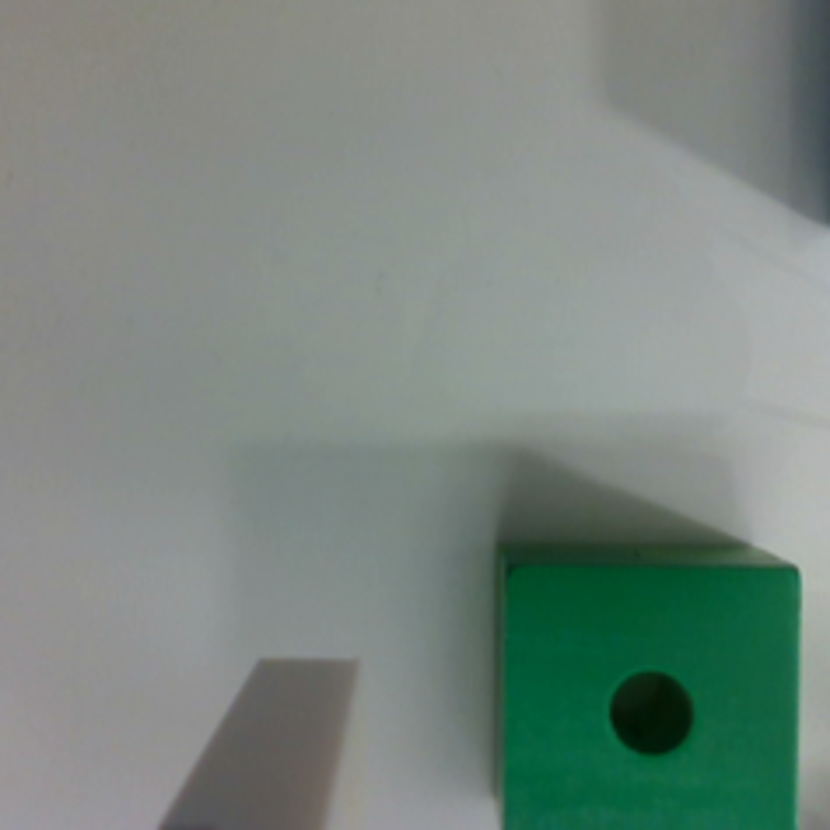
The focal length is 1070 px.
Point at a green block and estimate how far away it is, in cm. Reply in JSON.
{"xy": [649, 681], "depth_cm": 24.0}
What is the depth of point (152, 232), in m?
0.246
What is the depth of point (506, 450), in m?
0.247
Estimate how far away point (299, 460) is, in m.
0.247
